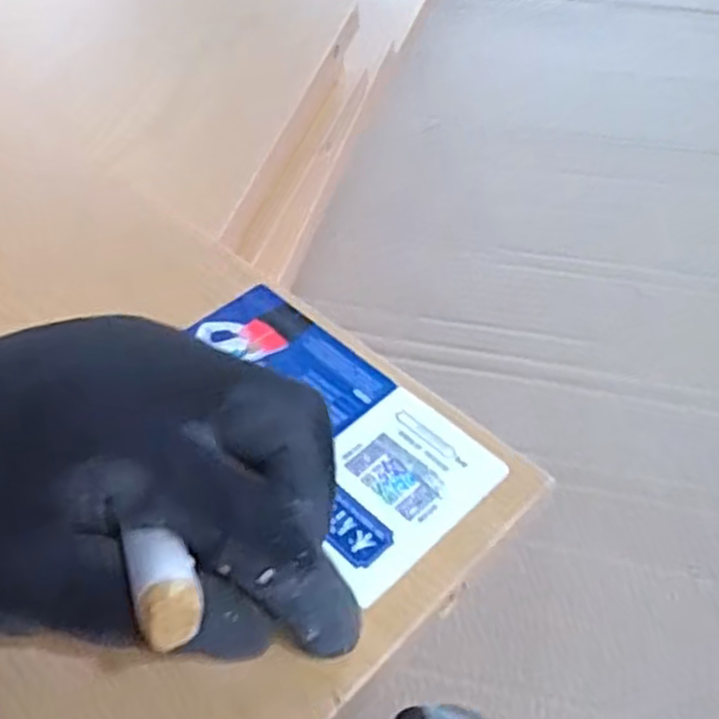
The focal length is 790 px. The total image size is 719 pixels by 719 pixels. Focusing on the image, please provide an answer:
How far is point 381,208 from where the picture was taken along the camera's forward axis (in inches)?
19.60

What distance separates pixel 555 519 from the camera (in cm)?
34.3

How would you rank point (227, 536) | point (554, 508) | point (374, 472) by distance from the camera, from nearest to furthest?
point (227, 536)
point (374, 472)
point (554, 508)

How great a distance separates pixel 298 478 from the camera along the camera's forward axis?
0.197 meters

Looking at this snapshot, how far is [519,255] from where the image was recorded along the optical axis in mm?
464

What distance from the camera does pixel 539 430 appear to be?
0.374 meters

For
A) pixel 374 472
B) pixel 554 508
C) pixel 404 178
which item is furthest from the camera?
pixel 404 178

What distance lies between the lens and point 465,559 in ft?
0.718

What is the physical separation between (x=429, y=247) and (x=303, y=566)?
314mm

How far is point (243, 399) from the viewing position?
7.49 inches

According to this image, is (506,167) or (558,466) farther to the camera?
(506,167)

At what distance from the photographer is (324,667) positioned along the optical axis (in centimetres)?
20.0

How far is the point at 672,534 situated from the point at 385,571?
180mm

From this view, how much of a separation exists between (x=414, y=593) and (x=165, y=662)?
66 mm

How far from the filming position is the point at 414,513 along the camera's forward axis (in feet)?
0.749

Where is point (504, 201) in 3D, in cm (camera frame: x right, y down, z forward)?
(9.2, -10.0, 49.6)

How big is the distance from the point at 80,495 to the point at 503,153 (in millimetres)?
427

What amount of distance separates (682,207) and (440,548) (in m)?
0.350

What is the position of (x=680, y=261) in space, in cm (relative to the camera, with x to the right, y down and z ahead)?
(18.6, -5.7, 45.0)

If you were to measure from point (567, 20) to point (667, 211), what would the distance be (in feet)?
0.869

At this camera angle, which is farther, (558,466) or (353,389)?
(558,466)

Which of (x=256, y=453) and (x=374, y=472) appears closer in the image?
(x=256, y=453)

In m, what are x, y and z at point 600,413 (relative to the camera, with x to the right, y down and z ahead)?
(0.118, 0.027, 0.381)
